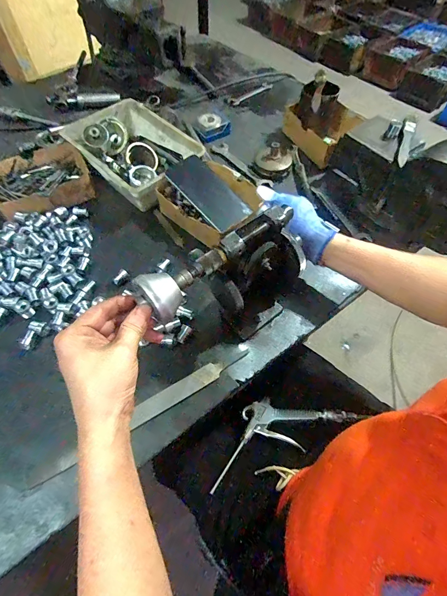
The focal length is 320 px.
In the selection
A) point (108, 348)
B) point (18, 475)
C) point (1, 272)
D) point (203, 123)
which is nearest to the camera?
point (108, 348)

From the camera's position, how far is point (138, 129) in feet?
2.297

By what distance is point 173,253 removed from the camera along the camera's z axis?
0.548 meters

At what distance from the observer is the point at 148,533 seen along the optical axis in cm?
25.2

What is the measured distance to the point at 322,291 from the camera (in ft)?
1.734

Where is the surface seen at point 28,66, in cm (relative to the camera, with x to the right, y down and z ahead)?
(-104.9, -124.3, 172.8)

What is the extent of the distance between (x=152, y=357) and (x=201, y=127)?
54.5cm

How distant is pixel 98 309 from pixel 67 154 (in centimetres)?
49.6

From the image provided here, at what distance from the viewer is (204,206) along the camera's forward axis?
0.581m

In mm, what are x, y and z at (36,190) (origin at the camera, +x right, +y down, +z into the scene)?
(-348, -200, 598)

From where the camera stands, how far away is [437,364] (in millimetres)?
1069

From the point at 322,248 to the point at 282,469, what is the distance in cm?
32.9

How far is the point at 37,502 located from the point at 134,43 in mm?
1017

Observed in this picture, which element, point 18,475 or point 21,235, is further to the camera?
point 21,235

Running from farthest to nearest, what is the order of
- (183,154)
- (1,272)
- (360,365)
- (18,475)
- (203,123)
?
(360,365) → (203,123) → (183,154) → (1,272) → (18,475)

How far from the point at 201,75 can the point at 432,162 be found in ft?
2.219

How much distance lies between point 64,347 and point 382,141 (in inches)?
23.08

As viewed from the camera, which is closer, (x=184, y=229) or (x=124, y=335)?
(x=124, y=335)

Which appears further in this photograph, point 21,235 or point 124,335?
point 21,235

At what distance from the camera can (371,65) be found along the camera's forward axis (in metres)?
2.128

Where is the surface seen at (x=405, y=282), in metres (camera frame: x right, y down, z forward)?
(0.245, -0.021, 0.434)

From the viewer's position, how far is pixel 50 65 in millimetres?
1766

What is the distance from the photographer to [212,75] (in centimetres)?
89.8
